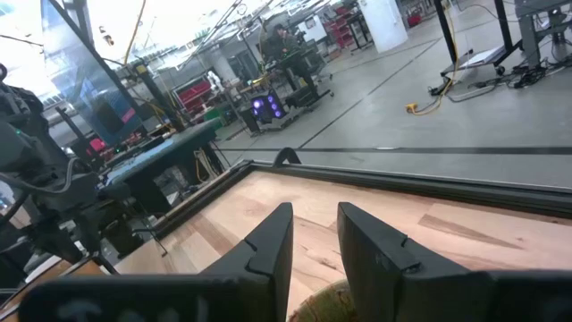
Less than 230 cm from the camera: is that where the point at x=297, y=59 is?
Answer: No
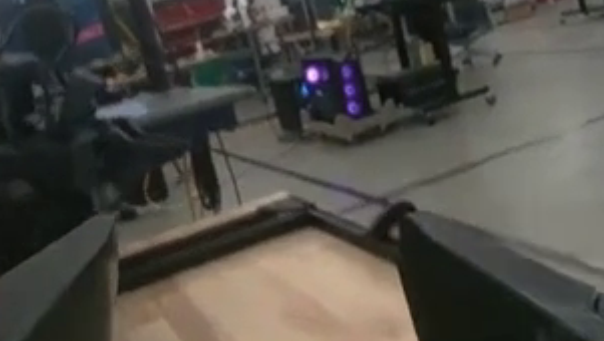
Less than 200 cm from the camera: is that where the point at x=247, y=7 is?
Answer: No
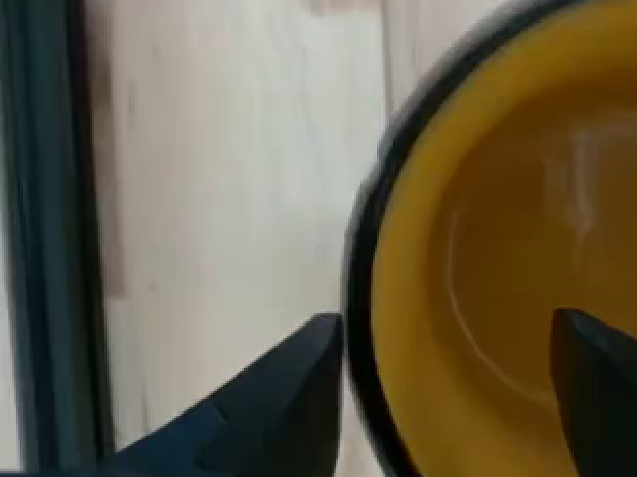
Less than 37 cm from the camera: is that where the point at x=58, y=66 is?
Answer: Yes
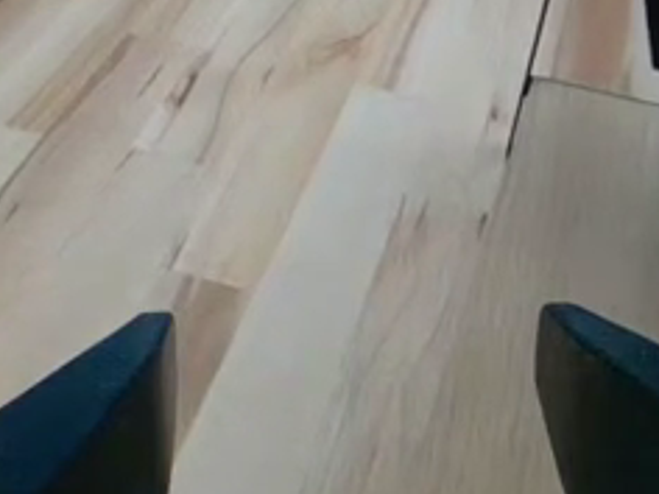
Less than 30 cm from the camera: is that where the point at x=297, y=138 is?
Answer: No
